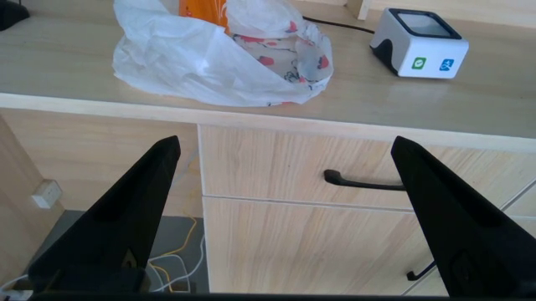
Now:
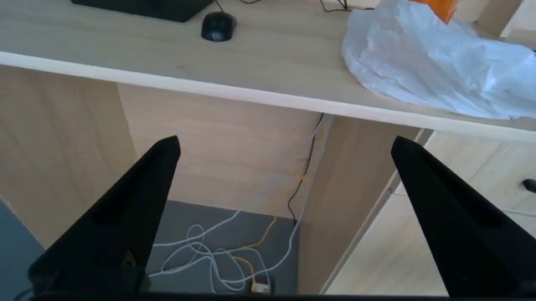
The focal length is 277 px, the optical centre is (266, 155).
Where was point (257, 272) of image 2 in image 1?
[174, 280]
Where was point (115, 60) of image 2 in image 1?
out of view
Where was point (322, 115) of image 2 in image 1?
hidden
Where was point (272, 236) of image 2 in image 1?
[196, 239]
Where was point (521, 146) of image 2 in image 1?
[298, 135]
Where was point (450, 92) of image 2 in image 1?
[180, 78]
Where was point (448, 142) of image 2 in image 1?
[221, 136]
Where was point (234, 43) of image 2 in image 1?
[0, 36]
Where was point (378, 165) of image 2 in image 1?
hidden
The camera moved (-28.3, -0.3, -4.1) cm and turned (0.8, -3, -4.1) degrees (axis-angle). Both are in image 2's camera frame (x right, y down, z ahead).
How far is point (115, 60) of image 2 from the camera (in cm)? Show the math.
In image 1: out of view, so can't triangulate
Depth by eye ≈ 36.3 cm
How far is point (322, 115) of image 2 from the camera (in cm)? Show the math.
In image 1: hidden, so can't triangulate
Depth by eye ≈ 88.7 cm
